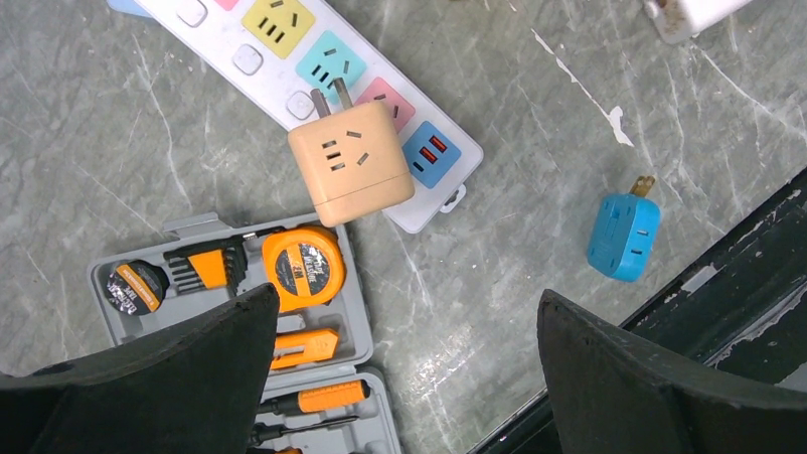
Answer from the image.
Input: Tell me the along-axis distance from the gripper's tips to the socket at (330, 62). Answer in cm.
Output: 18.5cm
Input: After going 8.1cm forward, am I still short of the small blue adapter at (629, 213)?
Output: yes
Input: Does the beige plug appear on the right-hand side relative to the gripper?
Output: no
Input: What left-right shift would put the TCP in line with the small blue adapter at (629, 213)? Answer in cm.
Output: right: 13.7cm
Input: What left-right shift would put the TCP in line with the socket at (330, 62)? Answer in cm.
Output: left: 5.7cm
